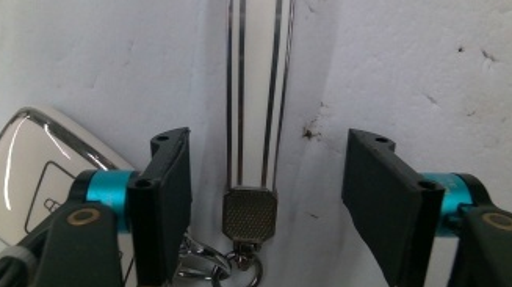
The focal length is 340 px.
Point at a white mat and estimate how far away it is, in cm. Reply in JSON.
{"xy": [453, 44], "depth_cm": 10.0}
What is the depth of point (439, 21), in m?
0.099
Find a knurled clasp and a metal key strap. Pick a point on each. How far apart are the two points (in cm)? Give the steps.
Knurled clasp: at (248, 214), depth ≈ 10.0 cm
Metal key strap: at (259, 68), depth ≈ 10.3 cm
Offset in the image plane ≈ 4.4 cm
Depth offset = 10.3 − 10.0 = 0.3 cm
Total distance = √(offset in the image plane² + depth offset²) = √(4.4² + 0.3²) = 4.4 cm
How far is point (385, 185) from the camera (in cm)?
7.3
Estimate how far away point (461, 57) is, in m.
0.100
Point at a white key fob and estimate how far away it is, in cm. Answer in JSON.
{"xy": [36, 174], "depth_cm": 9.3}
